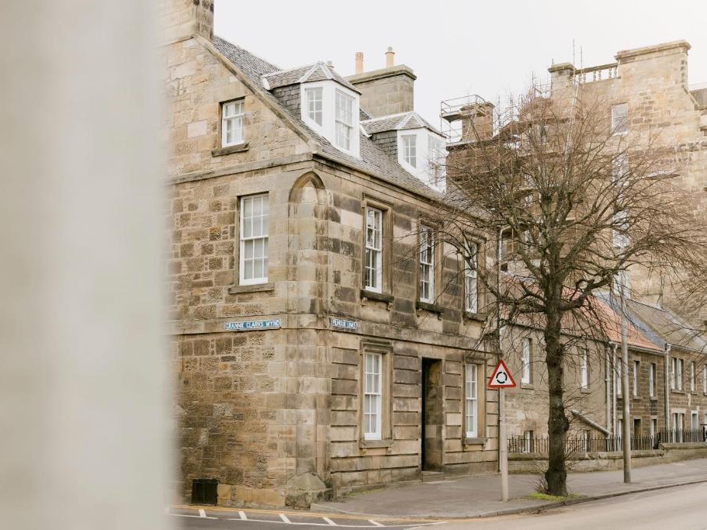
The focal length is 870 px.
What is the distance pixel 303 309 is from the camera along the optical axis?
769 inches

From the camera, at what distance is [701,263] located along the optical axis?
21.6 meters

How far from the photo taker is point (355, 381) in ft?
67.7

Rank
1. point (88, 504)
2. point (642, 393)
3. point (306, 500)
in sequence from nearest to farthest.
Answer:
point (88, 504), point (306, 500), point (642, 393)

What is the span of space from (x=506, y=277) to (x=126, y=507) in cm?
2832

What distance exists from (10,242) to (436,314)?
24.2 meters

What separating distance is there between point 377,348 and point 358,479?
3272mm

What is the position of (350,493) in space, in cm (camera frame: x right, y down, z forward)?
(-7, 524, 1996)

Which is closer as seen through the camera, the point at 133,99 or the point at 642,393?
the point at 133,99

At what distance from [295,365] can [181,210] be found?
5575mm

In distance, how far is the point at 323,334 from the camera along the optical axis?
19663mm

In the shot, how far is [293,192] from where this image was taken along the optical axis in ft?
66.2

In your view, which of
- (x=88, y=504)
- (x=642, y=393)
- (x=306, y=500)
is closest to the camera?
(x=88, y=504)

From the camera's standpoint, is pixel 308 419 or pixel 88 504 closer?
pixel 88 504

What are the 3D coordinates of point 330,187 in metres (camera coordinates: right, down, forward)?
(-0.55, -1.82, 20.46)

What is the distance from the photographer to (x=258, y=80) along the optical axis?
77.8ft

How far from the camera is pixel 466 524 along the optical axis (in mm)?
16181

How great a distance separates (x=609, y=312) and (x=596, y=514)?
26.9m

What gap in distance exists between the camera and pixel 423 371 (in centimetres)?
2479

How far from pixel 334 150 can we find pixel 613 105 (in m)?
33.2

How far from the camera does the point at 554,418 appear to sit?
2076 cm

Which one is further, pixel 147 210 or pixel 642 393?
pixel 642 393

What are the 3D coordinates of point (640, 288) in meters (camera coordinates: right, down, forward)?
(16.46, 1.33, 50.28)
